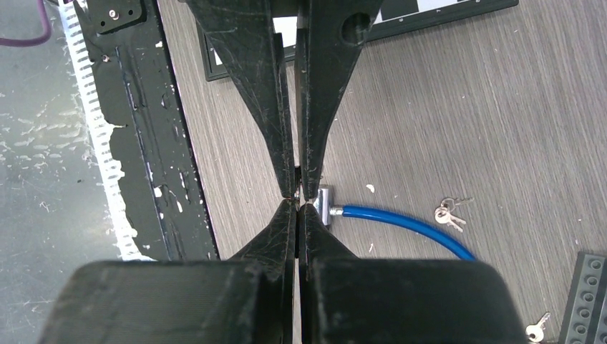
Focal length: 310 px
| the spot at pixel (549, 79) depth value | 29.9 centimetres |
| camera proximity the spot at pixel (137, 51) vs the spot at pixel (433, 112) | the spot at pixel (433, 112) |
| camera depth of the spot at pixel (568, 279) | 30.4 centimetres |
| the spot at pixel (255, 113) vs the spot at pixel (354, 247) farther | the spot at pixel (354, 247) |
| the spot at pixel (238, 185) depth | 36.1 centimetres |
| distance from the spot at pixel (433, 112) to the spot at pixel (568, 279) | 21.2 centimetres |
